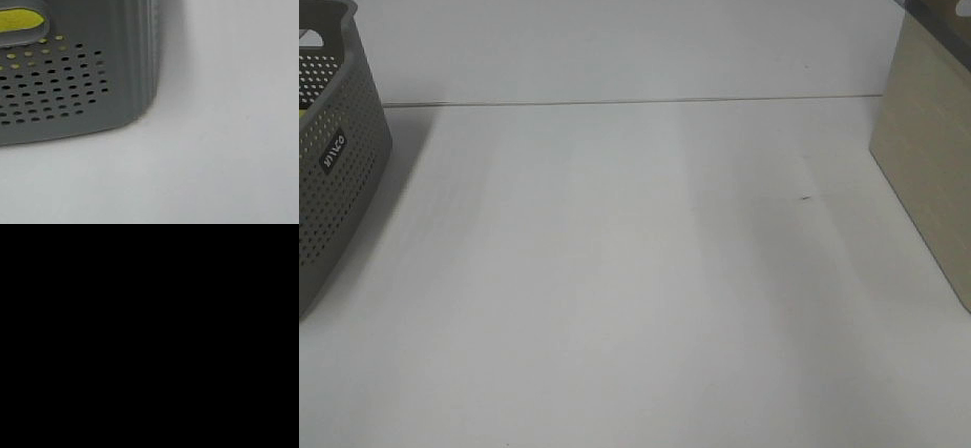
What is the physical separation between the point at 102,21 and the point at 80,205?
14.3cm

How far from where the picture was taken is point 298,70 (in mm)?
442

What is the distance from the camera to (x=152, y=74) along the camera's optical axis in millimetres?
403

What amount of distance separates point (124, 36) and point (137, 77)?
4.9cm

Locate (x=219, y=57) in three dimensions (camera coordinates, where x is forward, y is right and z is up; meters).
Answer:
(0.455, 0.058, 0.044)

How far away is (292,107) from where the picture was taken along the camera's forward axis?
422 mm

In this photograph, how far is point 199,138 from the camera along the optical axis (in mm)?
414

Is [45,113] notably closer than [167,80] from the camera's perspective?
Yes

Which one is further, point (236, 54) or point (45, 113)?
point (236, 54)

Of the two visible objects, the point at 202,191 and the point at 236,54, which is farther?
the point at 236,54

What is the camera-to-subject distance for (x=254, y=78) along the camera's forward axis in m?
0.44

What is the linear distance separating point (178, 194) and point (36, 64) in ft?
0.44

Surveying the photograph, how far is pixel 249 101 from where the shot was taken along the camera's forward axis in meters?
0.43

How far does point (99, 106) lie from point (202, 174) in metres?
0.09

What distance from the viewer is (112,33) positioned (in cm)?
32.0

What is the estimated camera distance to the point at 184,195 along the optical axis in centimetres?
39.0

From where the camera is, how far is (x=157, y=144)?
0.41m

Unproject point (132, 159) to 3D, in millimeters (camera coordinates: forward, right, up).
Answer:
(408, -12, -34)

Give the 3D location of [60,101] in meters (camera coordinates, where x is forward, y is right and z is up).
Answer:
(0.374, -0.059, 0.007)

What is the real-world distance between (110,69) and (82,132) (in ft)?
0.27

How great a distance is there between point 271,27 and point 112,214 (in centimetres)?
20.8
